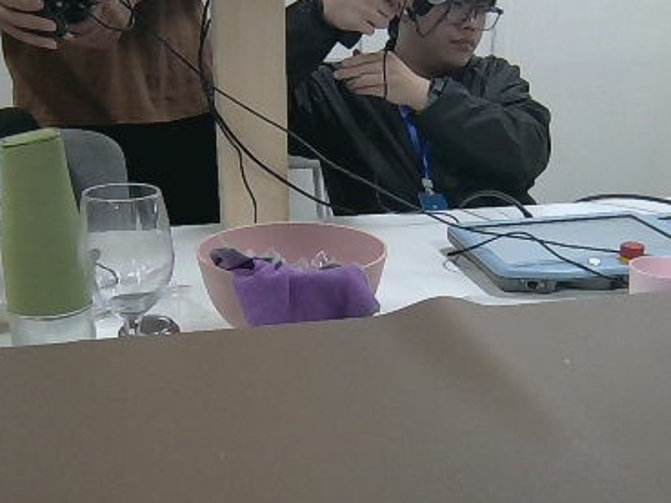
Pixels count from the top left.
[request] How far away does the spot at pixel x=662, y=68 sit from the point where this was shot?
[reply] 2855 mm
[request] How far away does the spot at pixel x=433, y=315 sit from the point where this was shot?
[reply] 655 mm
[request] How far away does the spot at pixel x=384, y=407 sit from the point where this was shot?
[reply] 524 mm
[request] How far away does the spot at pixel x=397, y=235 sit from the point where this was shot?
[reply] 1271 mm
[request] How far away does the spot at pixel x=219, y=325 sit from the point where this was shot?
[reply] 900 mm
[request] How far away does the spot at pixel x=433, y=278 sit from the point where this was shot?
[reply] 1080 mm
